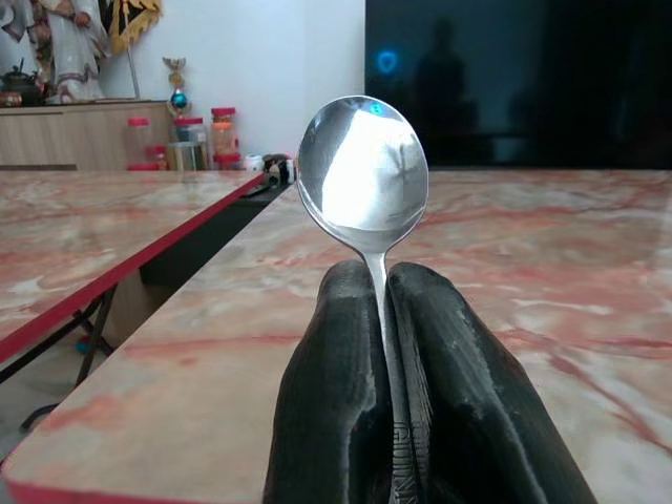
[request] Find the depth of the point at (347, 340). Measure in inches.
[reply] Approx. 2.6 inches.
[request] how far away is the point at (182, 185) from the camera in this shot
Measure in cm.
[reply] Approx. 93.2 centimeters.
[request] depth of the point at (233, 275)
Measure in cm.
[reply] Approx. 45.6 centimeters.
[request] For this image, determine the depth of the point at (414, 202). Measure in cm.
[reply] Approx. 12.4 centimeters.
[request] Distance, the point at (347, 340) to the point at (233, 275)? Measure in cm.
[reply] Approx. 40.5 centimeters.
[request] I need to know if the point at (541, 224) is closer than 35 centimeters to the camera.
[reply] No.
